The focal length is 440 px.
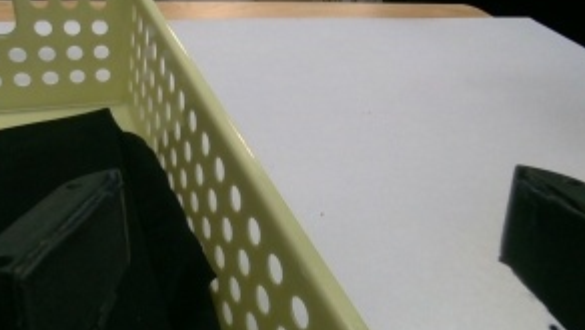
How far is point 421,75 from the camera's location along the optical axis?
1.382ft

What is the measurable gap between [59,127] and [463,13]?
24.95 inches

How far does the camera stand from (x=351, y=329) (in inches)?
4.08

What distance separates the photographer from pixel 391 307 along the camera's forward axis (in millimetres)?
211

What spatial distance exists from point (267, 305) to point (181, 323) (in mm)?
48

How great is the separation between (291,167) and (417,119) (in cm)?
13.5

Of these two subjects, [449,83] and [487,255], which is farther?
[449,83]

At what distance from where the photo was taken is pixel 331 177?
27.6cm

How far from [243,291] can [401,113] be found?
0.249m

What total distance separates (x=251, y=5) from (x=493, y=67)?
0.283 m

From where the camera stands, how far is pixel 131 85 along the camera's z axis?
26.5 centimetres

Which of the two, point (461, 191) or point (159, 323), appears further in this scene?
point (461, 191)

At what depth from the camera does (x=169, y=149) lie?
208mm

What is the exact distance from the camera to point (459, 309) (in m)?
0.220

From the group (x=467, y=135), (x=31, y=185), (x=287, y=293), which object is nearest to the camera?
(x=287, y=293)

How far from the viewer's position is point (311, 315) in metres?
0.114

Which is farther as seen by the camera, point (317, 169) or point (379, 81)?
point (379, 81)

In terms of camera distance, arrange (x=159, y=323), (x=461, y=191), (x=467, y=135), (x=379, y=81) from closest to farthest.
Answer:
(x=159, y=323), (x=461, y=191), (x=467, y=135), (x=379, y=81)

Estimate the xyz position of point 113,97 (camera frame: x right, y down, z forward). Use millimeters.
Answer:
(-117, -44, 277)

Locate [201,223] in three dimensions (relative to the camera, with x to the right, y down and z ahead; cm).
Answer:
(-3.8, 2.4, 17.9)

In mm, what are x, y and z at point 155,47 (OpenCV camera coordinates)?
(-68, -58, 210)

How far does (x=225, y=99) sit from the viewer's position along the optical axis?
31.8cm

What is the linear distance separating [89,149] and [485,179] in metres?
0.256
